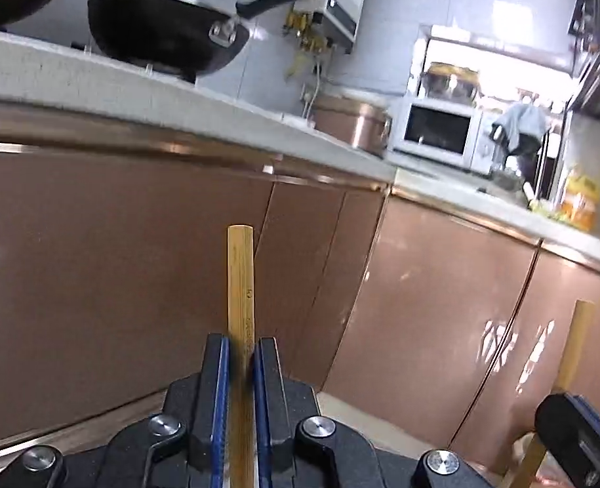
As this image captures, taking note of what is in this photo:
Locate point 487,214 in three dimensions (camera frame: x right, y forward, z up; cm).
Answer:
(48.4, 95.6, 7.4)

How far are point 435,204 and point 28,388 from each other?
3.196 ft

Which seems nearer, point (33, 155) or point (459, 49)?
point (33, 155)

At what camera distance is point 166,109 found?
1.127 feet

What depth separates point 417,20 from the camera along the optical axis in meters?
1.483

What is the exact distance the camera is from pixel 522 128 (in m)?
1.134

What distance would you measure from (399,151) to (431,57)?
457 mm

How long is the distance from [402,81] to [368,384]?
3.841 feet

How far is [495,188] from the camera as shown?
1.377 metres

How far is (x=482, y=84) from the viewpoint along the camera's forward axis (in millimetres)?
1486

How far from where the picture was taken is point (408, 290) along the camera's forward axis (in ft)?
3.508

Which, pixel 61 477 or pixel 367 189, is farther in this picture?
pixel 367 189

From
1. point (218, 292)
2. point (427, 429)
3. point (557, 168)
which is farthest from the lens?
point (557, 168)

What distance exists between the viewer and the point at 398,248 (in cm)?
107.8

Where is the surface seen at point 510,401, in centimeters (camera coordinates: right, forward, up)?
(58.7, 93.5, -42.0)

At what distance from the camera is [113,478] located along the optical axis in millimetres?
58

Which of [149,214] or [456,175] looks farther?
[456,175]

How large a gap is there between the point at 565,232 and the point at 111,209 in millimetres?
989

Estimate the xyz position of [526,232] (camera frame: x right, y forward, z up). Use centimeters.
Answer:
(57.7, 91.0, 2.7)

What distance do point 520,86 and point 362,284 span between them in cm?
113.3

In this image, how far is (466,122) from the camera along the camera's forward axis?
4.618 ft

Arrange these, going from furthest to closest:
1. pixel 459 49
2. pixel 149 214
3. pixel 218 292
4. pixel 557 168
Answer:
pixel 459 49
pixel 557 168
pixel 218 292
pixel 149 214

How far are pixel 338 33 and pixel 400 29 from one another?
0.317 m
